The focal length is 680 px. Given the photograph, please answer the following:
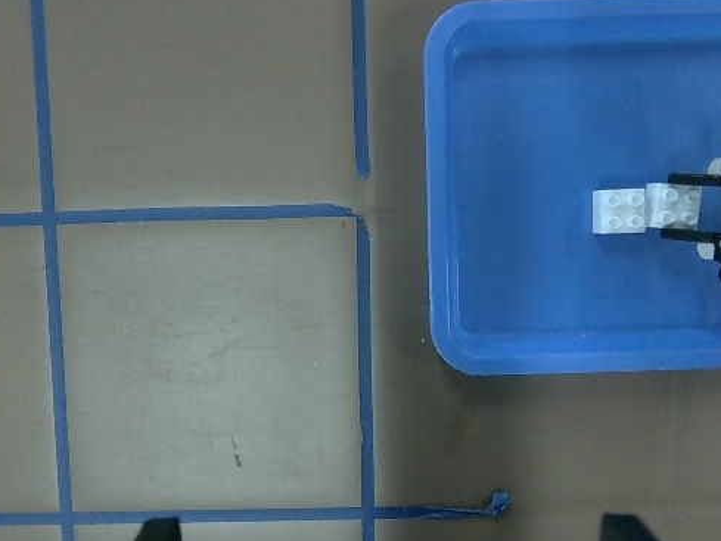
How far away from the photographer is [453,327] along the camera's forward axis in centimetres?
50.9

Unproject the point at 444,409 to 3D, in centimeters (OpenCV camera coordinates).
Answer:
(6.6, 10.8, 53.5)

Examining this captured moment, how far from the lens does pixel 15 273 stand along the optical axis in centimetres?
52.2

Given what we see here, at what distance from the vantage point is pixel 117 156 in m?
0.517

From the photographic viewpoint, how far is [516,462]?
0.539m

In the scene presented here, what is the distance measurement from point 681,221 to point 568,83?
0.429 feet

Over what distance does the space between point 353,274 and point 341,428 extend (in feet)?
0.397

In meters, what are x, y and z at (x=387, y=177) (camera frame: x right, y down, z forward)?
(0.020, -0.071, 0.521)

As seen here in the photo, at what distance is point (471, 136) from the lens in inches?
20.37

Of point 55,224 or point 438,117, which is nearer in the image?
point 438,117

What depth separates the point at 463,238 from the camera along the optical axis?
52.4 centimetres

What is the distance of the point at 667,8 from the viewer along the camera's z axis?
48.2cm

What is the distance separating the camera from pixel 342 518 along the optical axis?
0.540 meters

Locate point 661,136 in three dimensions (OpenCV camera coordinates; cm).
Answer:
(22.5, -10.1, 52.0)

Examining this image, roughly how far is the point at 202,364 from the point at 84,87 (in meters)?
0.229

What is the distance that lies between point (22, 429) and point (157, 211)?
20.4cm

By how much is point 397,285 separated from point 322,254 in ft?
0.205

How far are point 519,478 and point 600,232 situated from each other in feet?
0.660

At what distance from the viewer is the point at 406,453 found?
0.537m

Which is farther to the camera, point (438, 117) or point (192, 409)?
point (192, 409)

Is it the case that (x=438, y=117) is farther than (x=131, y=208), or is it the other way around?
(x=131, y=208)
